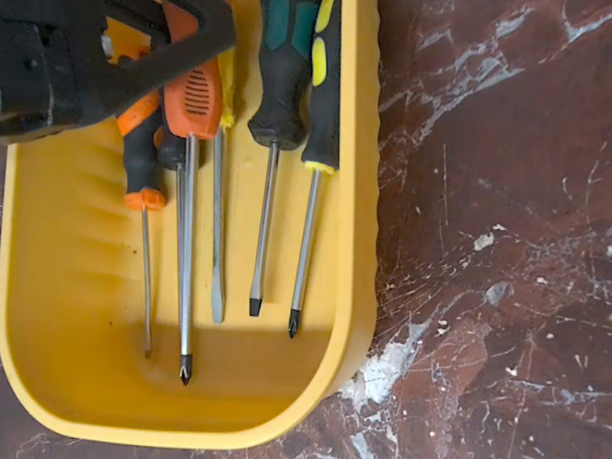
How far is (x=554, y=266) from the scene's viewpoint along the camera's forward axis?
0.680ft

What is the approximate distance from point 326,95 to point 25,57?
0.410 feet

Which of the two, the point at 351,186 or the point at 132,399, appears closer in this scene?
the point at 351,186

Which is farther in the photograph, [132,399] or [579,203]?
[132,399]

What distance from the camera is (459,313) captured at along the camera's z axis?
0.727 ft

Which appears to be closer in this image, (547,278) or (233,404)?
(547,278)

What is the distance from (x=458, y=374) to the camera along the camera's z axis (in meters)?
0.217

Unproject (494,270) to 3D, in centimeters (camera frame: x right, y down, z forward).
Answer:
(8.3, 1.7, 21.8)

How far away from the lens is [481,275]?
220mm

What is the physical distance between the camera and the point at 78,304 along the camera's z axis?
27.5cm

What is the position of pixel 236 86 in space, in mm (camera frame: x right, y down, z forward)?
(-33, -68, 291)

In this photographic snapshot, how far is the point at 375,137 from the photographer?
0.234 meters

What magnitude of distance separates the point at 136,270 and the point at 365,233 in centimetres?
14.9

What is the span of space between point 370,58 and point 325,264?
0.088 m

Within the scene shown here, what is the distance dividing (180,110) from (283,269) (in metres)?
0.082

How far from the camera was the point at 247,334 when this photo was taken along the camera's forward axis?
0.864 feet

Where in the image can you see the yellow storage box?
(171,404)

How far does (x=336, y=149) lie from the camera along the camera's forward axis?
248mm
